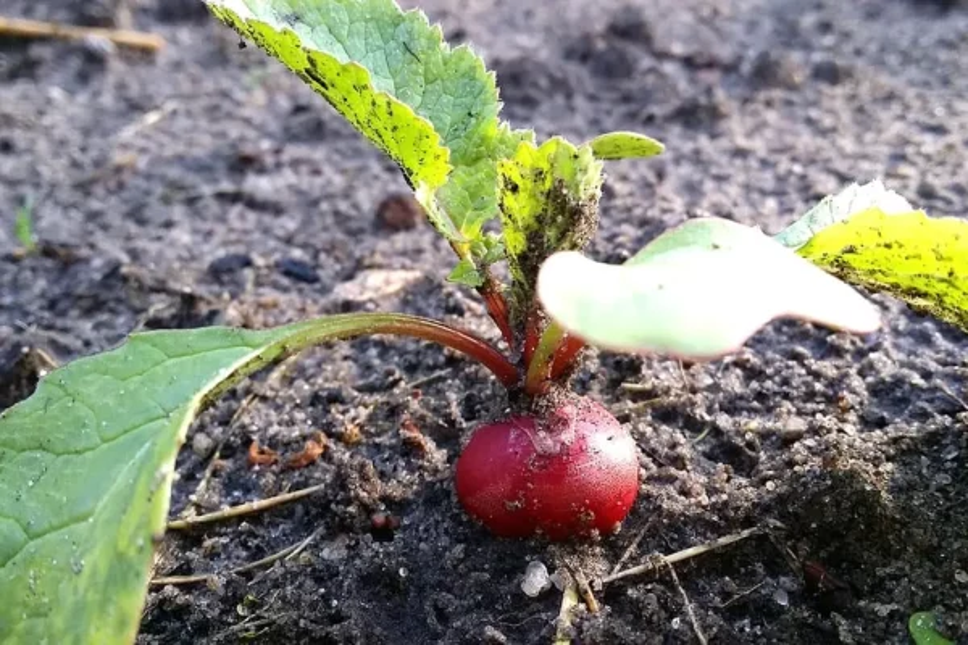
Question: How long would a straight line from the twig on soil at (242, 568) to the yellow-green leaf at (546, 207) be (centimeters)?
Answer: Approximately 7.0 cm

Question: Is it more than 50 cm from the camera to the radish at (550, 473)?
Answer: No

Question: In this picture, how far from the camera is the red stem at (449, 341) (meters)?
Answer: Approximately 0.220 m

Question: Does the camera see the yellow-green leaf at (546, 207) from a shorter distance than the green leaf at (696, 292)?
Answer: No

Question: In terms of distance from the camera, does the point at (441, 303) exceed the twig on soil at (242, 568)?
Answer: Yes

